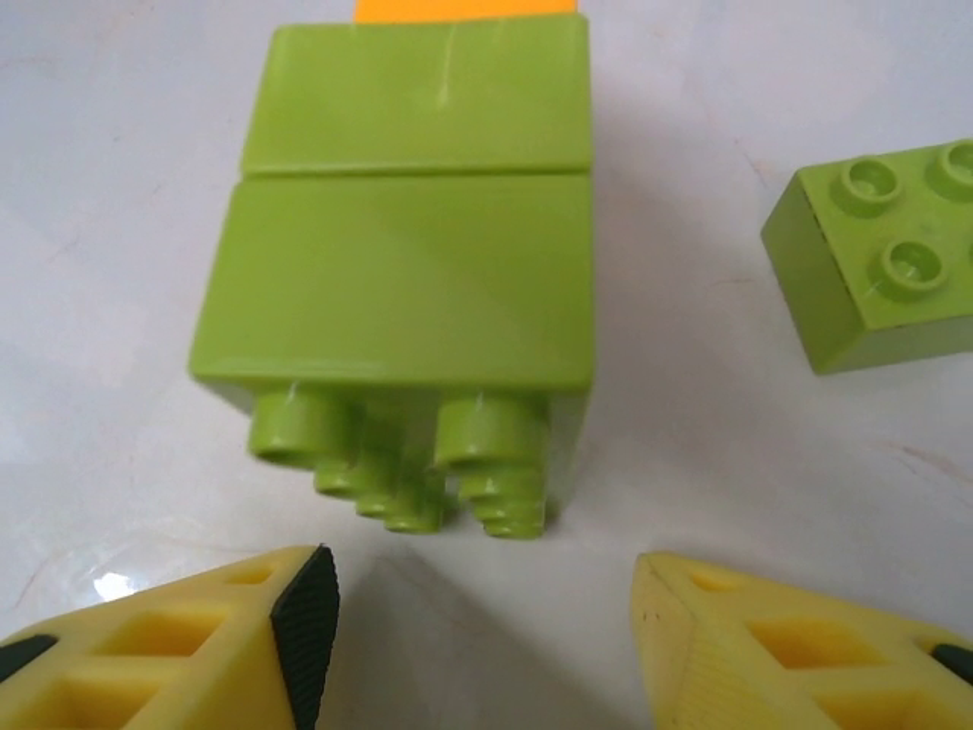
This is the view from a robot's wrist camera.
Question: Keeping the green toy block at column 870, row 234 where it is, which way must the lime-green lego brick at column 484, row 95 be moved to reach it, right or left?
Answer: right

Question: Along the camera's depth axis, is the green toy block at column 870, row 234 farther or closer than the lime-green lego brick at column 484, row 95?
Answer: farther

